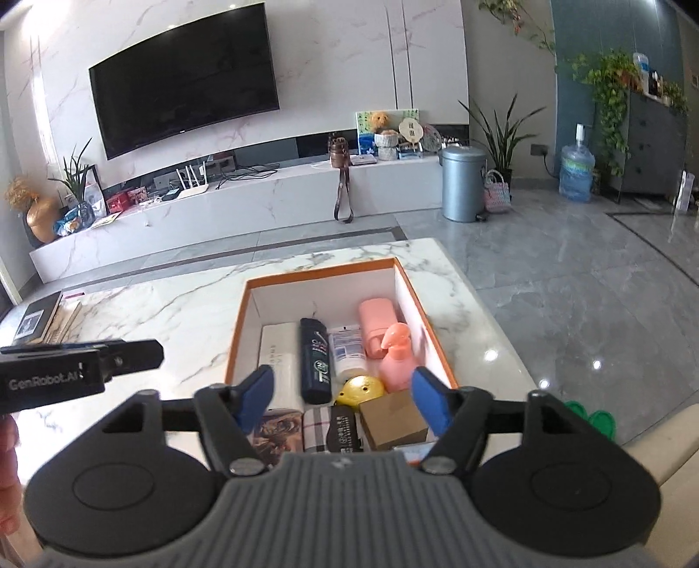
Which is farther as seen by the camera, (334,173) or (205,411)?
(334,173)

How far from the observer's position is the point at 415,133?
1.78 m

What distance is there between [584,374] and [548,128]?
1972mm

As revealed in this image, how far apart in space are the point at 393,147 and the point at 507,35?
3.997 feet

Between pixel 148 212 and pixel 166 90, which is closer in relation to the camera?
pixel 166 90

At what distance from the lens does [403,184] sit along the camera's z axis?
1.81 m

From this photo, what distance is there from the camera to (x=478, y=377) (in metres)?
0.40

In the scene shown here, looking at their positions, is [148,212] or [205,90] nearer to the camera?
[205,90]

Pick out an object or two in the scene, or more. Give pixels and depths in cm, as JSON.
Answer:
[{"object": "full box", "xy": [238, 332], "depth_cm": 36.6}, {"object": "bottles", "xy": [316, 367], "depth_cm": 40.7}, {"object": "white marble bench", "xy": [175, 306], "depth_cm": 62.2}]

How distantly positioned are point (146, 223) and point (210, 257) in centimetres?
55.8

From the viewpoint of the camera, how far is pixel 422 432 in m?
0.30

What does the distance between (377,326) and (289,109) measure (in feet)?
5.76

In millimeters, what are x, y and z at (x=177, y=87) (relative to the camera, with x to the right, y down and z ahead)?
(-974, -1209, 1449)

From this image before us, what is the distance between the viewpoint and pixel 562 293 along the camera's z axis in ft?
3.67

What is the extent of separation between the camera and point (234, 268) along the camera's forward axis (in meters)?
0.72

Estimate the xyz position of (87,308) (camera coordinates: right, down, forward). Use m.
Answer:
(-0.676, 0.037, 0.667)

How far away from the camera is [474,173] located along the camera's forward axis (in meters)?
1.55

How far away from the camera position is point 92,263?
6.056 ft
